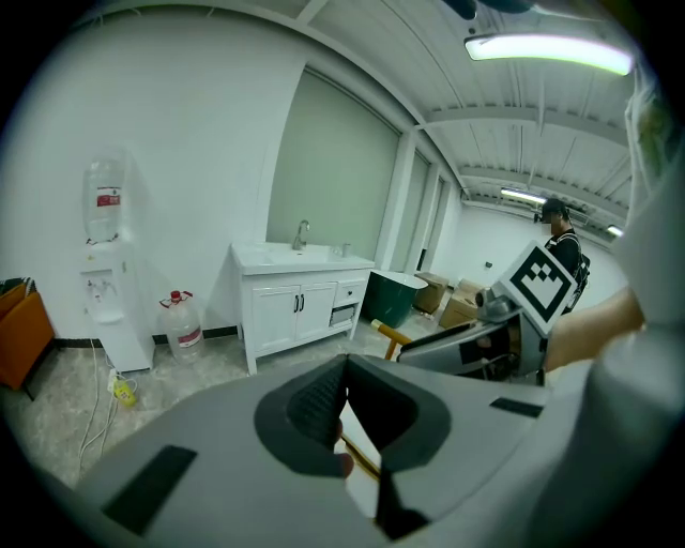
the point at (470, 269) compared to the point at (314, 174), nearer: point at (314, 174)
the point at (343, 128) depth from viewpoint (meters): 1.31
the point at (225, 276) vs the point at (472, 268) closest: point at (225, 276)
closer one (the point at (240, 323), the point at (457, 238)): point at (240, 323)
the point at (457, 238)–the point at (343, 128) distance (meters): 4.03
